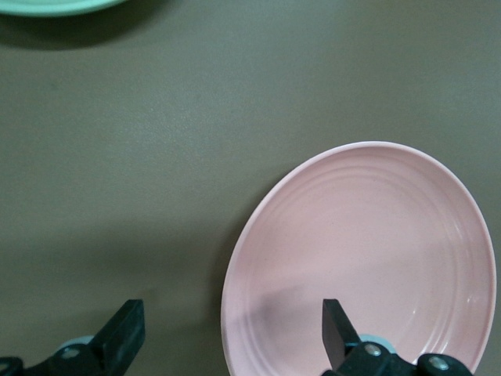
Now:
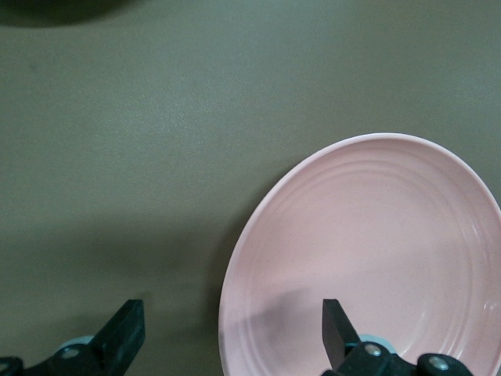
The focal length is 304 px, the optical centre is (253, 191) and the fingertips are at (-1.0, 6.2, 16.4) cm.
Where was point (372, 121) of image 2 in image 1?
[361, 130]
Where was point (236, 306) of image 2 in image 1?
[236, 302]
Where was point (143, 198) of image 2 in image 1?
[152, 202]
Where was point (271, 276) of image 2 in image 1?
[269, 273]
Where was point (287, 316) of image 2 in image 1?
[285, 311]
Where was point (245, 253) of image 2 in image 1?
[244, 252]
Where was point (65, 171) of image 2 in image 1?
[82, 178]
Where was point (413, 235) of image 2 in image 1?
[401, 235]
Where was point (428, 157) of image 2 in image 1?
[414, 164]
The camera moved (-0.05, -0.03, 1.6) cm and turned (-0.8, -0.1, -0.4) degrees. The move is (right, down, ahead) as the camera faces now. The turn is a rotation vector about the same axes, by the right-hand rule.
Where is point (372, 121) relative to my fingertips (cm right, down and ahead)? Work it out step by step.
Same point in image 1: (361, 130)
Lens distortion: small
Without the rotation = (361, 130) rotated by (0.8, 0.1, 0.4) degrees = (362, 126)
Shift in x = 362 − 372 = -10 px
Pixels from centre = 362 − 253 = 109 px
Depth = (focal length × move right − pixels from centre × move ahead) / shift = (304 × (-0.05) − 109 × 1.6) / (-10) = (-15.2 − 174.4) / (-10) = -189.6 / (-10) = 19.0 cm
Right of the camera = (x − centre x) × depth / focal length = (372 − 253) × 19.0 / 304 = 7.4 cm
Down from the camera = (y − centre y) × depth / focal length = (121 − 191) × 19.0 / 304 = -4.4 cm
From the fingertips = (right, down, depth) − fingertips = (7.4, -4.4, 19.0) − (-1.0, 6.2, 16.4) = (8.4, -10.6, 2.6) cm
Would the fingertips close on that exact spot? no
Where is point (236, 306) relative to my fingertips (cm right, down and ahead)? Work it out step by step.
Same point in image 1: (236, 302)
Lens distortion: small
Without the rotation = (236, 302) rotated by (0.8, 0.1, 0.4) degrees = (236, 297)
Shift in y = 297 − 306 = -9 px, too small to triangulate
Depth by eye ≈ 15.9 cm
Right of the camera = (x − centre x) × depth / focal length = (236 − 253) × 15.9 / 304 = -0.9 cm
Down from the camera = (y − centre y) × depth / focal length = (306 − 191) × 15.9 / 304 = 6.0 cm
From the fingertips = (right, down, depth) − fingertips = (-0.9, 6.0, 15.9) − (-1.0, 6.2, 16.4) = (0.1, -0.2, -0.5) cm
Would the fingertips close on that exact spot? yes
